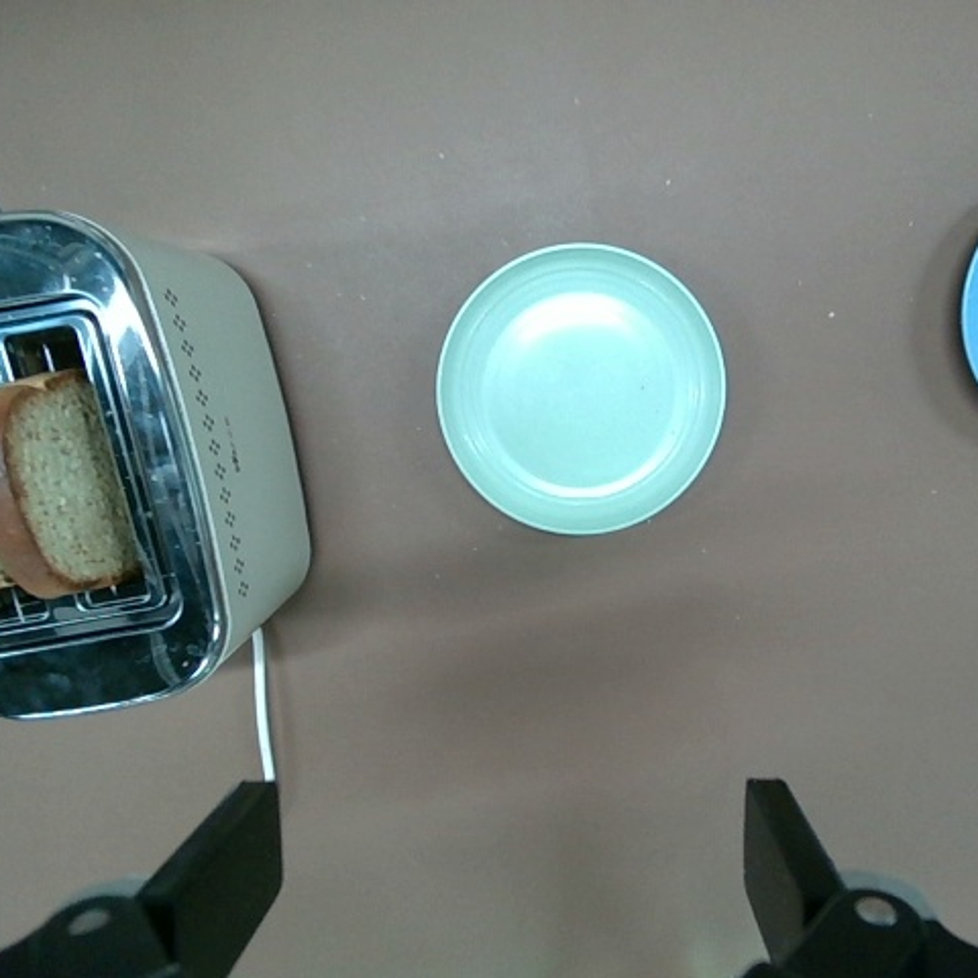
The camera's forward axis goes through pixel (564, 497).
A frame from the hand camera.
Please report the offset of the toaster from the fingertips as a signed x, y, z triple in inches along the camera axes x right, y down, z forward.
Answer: (-9.5, -6.2, 7.9)
